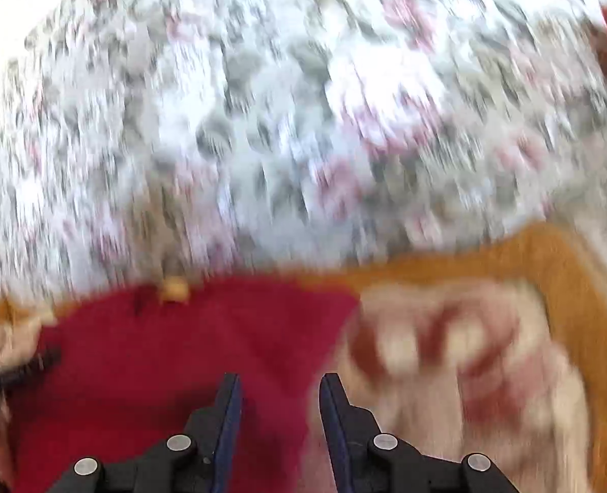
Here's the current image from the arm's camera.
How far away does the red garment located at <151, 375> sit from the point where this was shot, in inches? I'd say 9.0 in.
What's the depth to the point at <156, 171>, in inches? About 13.2 in.
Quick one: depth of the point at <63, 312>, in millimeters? The camera is 373 mm from the point at <63, 312>.
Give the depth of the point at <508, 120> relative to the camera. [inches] 9.6 in, roughly.
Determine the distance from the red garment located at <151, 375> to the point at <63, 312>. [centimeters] Straight line: 28.0 cm.
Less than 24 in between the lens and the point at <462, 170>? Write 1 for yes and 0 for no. 1
